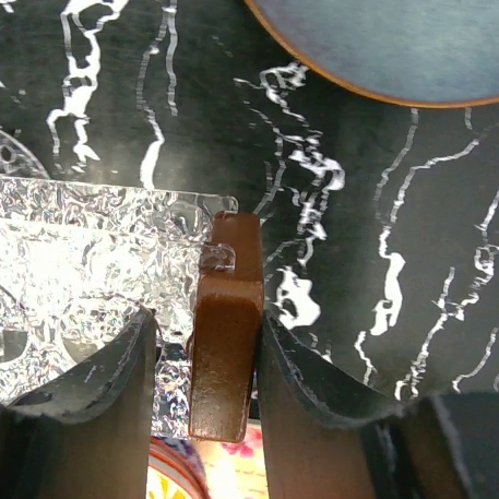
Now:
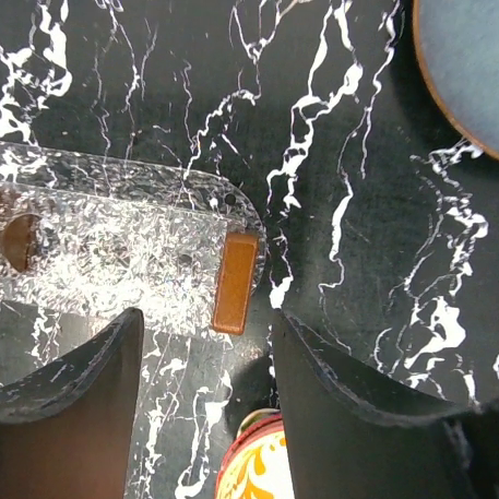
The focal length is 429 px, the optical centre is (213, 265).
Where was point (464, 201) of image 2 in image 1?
[312, 141]
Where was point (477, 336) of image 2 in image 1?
[335, 312]
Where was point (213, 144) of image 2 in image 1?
out of view
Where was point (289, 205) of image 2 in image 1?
[84, 158]
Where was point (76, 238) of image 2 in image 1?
out of view
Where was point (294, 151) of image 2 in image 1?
[77, 80]
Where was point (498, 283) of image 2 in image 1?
[359, 248]
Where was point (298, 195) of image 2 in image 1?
[93, 144]
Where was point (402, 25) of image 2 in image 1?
out of view
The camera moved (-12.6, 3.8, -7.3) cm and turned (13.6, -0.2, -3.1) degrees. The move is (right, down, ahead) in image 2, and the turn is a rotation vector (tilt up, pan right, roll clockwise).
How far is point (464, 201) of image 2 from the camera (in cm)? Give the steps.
In image 1: (312, 141)
Lens distortion: small
With the camera's turn undone = (312, 141) rotated by (-13.6, 0.2, 3.1) degrees = (314, 251)
Shift in x = 314 − 464 = -150 px
Pixels from centre = 314 − 213 = 101 px
Depth = (focal length × move right − pixels from centre × move ahead) ÷ shift = (429 × (-12.6) − 101 × (-7.3)) ÷ (-150) = (-5405.4 − (-737.3)) ÷ (-150) = -4668.1 ÷ (-150) = 31.1 cm
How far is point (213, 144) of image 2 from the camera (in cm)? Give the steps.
In image 1: out of view, so can't triangulate
Estimated depth ≈ 31.8 cm
